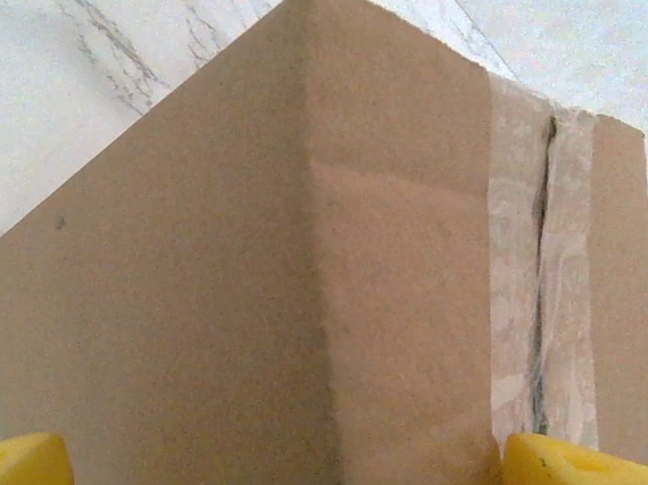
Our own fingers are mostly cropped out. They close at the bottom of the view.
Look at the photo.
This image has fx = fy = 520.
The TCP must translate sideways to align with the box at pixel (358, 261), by 1.0 centimeters right.
